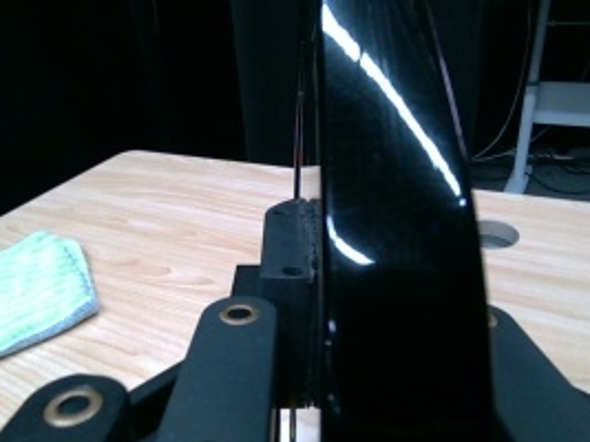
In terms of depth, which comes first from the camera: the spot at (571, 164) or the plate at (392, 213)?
The plate at (392, 213) is the nearer one.
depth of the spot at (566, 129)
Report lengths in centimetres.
Roughly 187.9 cm from the viewpoint.
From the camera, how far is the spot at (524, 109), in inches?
The depth is 65.2 in.
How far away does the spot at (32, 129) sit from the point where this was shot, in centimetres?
Roughly 115.9 cm.
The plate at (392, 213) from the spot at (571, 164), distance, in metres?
Around 2.132 m, point to point.
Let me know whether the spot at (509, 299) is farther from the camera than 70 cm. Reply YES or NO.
NO
